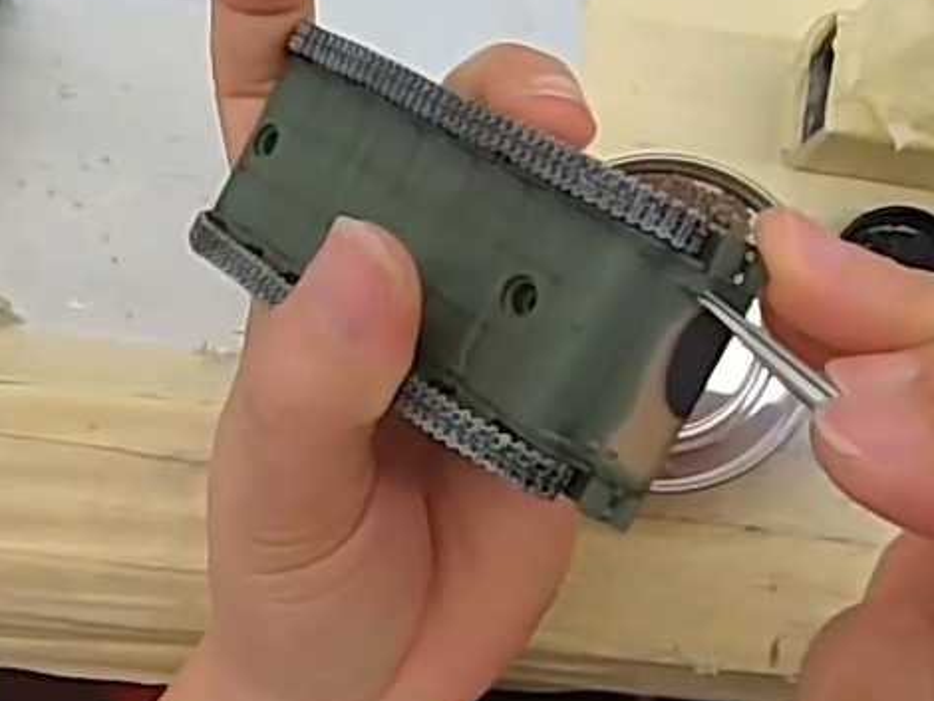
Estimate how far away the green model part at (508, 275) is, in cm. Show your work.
Endpoints: (238, 155), (699, 398)
Actual span ≈ 7.8 cm
Apparent span = sqrt((699 - 238)^2 + (398 - 155)^2) = 521 px
Focal length ≈ 1150 px
Distance = focal length * actual span / apparent span = 1150 * 7.8 / 521 = 17.2 cm
